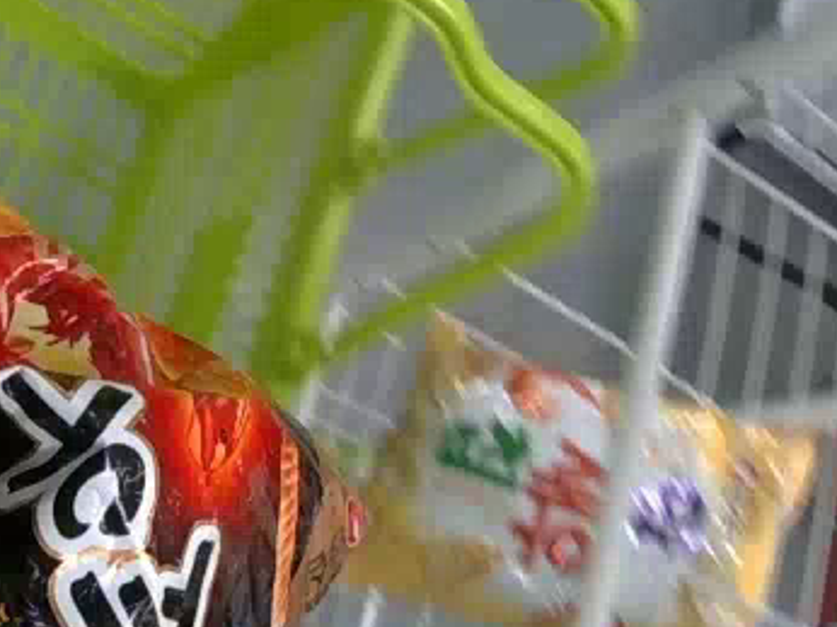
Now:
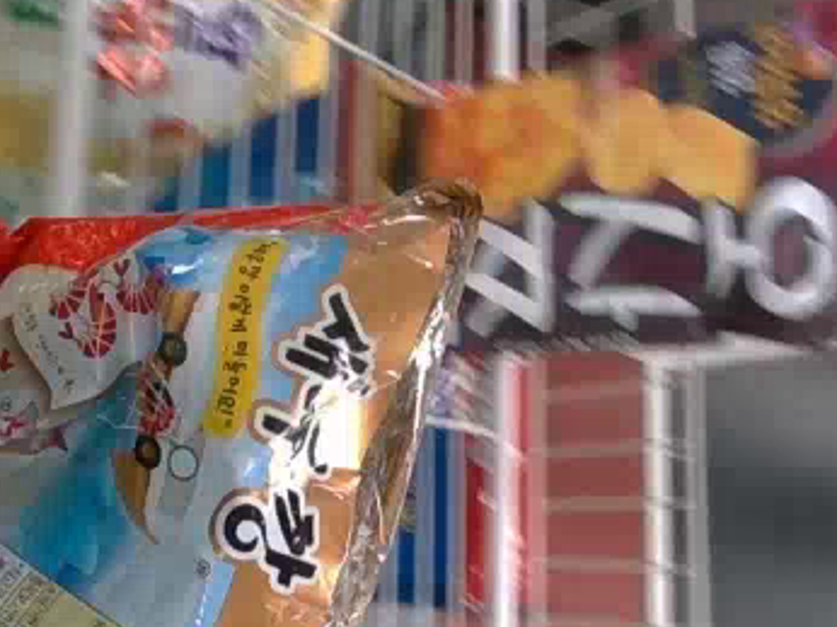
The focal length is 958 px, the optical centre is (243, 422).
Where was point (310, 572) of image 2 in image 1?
out of view
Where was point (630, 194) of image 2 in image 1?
out of view
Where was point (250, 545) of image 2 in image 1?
out of view
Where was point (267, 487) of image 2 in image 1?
out of view
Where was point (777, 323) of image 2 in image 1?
out of view
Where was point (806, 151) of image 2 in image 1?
out of view
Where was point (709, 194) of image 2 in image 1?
out of view
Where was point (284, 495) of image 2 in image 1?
out of view
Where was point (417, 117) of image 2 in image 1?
out of view
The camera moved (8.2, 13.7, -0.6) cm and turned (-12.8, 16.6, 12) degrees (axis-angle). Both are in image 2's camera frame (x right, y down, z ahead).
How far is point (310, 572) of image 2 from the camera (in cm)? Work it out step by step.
Match in image 1: out of view, so can't triangulate
Depth ≈ 12.4 cm
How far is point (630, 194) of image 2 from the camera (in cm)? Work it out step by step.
Match in image 1: out of view, so can't triangulate
Depth ≈ 35.2 cm
